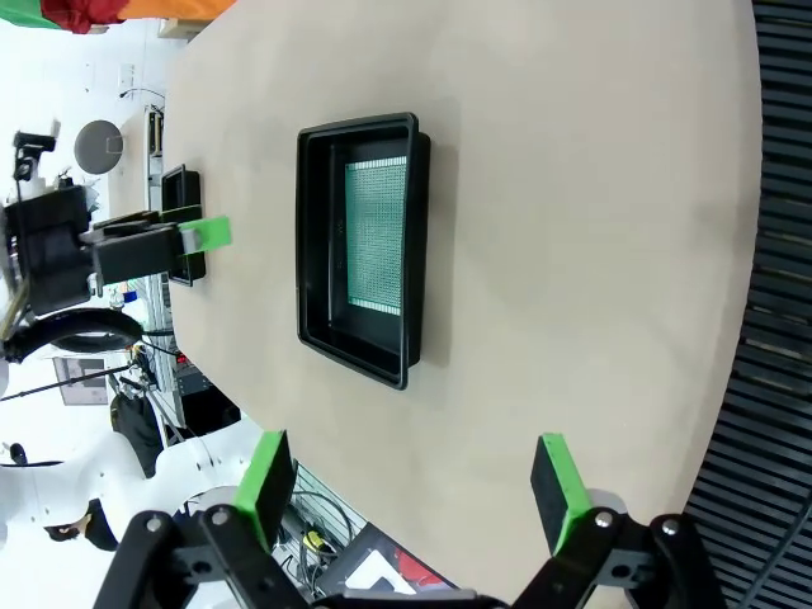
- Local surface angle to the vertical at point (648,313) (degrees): 90°
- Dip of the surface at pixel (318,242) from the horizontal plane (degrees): 80°
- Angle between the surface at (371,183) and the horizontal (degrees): 1°
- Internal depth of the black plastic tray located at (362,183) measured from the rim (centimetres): 3 cm
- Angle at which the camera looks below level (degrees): 42°
